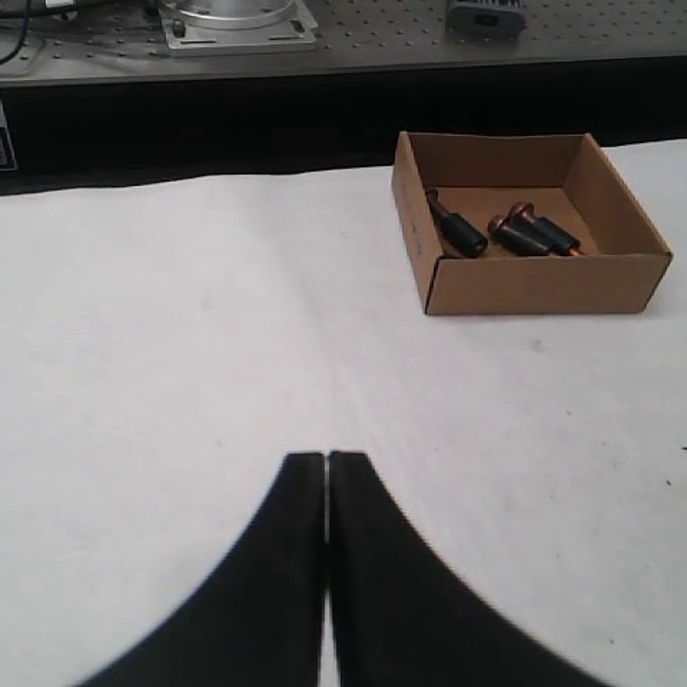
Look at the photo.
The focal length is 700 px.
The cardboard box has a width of 163 mm.
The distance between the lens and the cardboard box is 443 mm.
